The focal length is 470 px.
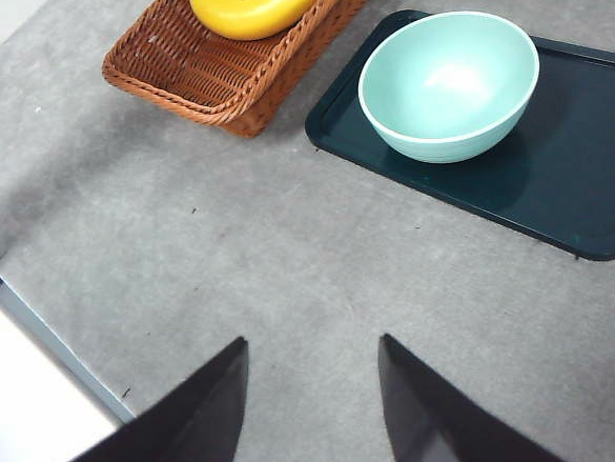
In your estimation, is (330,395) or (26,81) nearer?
(330,395)

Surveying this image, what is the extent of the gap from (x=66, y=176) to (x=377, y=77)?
1.119 feet

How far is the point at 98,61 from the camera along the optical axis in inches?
23.15

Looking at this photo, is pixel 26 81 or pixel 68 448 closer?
pixel 68 448

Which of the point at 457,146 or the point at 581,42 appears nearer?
the point at 457,146

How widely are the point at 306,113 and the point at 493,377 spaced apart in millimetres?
274

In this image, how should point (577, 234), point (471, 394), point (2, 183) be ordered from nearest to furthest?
point (471, 394) < point (577, 234) < point (2, 183)

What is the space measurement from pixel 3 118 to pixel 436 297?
22.42 inches

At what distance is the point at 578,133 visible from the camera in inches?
13.44

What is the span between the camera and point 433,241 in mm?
340

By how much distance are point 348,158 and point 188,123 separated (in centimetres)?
18.3

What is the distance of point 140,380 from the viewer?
0.359 meters

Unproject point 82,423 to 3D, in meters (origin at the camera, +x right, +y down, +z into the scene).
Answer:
(-0.169, 0.145, 0.357)

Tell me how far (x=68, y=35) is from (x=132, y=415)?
0.530 m

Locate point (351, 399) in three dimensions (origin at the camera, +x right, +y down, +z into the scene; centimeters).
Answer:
(2.9, 10.9, 30.5)

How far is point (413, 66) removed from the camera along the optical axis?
0.380 metres

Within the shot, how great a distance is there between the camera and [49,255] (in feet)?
1.488

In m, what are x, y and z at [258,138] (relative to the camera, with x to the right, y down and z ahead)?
(-0.046, -0.086, 0.442)

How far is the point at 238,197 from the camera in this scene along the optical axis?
415 mm

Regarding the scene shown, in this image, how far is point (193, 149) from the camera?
1.514 feet

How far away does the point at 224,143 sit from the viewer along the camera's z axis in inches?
17.81

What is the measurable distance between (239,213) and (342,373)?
16.5cm

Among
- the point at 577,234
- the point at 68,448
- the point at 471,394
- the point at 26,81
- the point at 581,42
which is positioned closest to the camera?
the point at 471,394
